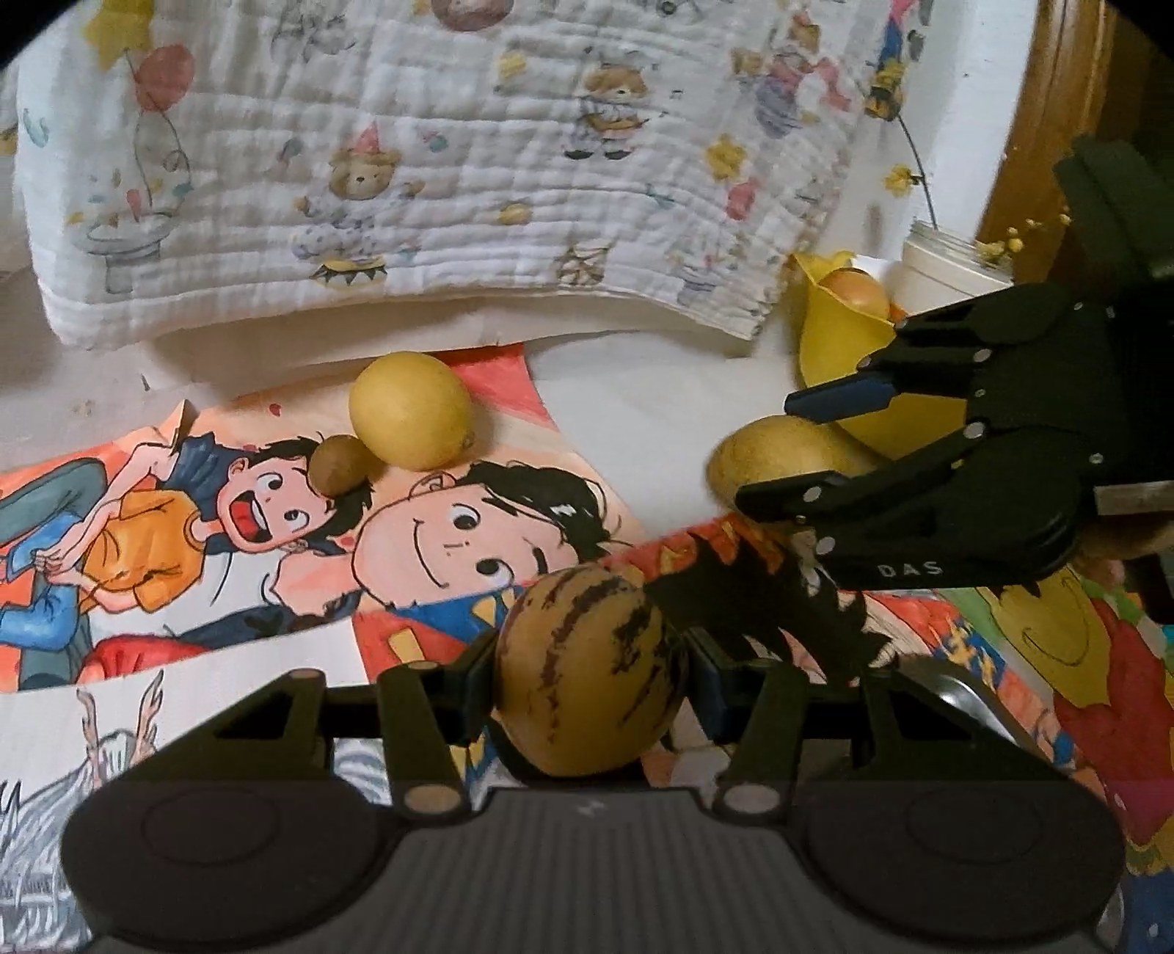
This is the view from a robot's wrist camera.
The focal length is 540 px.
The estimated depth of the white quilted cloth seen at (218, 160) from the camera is 133 mm.
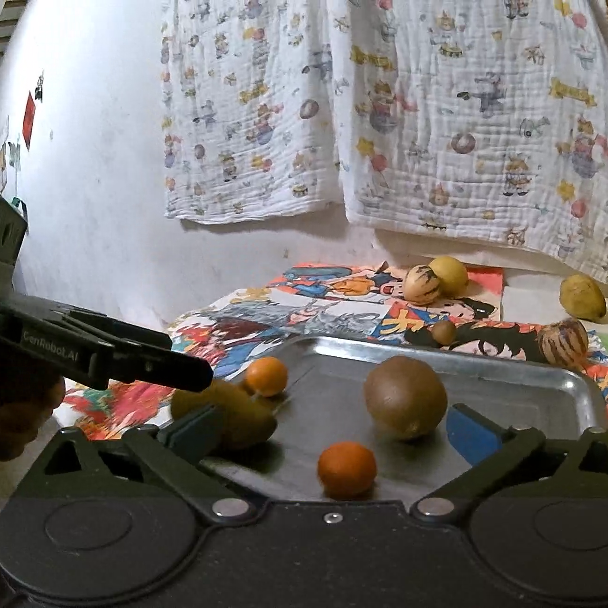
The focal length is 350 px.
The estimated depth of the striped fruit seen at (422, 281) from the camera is 441 mm.
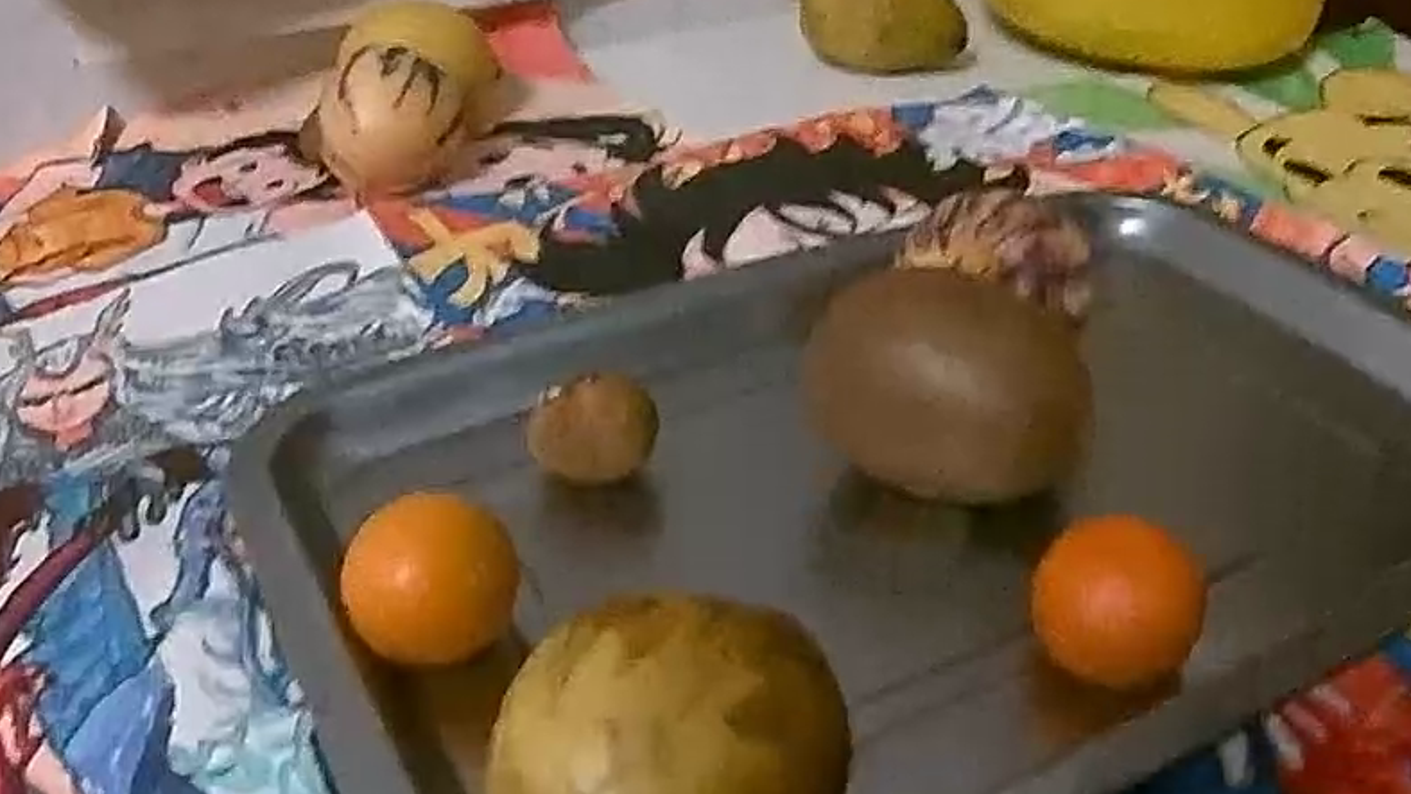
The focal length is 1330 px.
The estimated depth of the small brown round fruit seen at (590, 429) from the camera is 296 mm.
